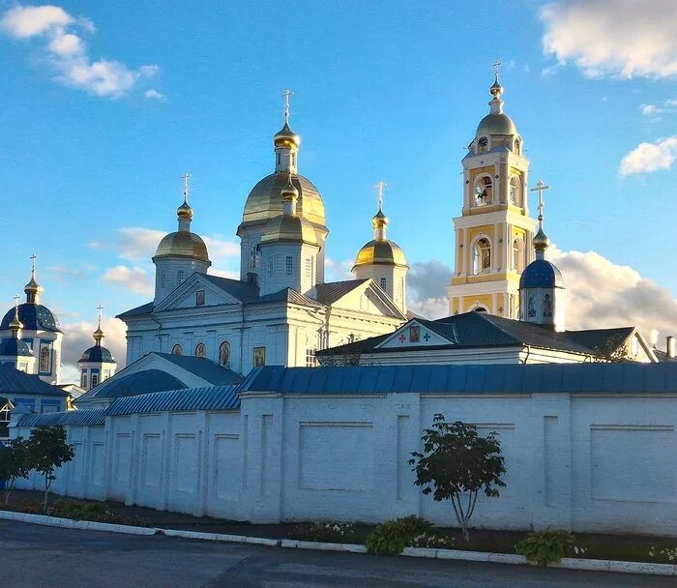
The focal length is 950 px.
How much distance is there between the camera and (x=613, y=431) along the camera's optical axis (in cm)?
1584

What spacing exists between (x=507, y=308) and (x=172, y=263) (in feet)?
58.5

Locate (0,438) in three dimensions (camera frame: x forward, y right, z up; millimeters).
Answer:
(45312, -16095, -6885)

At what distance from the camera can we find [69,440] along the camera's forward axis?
1199 inches

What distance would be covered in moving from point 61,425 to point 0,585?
58.2ft

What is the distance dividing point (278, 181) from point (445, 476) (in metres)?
36.5

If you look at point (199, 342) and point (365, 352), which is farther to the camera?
point (199, 342)

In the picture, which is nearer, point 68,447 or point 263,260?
point 68,447

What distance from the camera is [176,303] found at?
48.0 metres

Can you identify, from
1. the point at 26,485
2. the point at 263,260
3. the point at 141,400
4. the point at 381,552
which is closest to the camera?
the point at 381,552

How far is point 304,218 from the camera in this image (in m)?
48.9

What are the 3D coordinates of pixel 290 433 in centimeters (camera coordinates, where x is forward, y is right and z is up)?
(1850, -93, -272)

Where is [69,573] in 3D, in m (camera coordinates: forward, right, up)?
(12.55, -3.55, -3.69)

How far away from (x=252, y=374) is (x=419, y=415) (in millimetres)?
3666

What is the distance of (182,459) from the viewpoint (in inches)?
861

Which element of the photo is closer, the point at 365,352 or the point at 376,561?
the point at 376,561

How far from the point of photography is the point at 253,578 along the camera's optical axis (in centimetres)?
1210

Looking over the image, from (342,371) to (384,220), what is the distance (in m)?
38.3

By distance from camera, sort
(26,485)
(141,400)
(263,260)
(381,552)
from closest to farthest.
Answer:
(381,552)
(141,400)
(26,485)
(263,260)

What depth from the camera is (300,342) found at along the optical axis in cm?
4362

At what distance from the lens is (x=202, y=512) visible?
20.6 meters

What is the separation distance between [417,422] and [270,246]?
94.5 feet

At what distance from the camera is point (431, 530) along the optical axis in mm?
15844
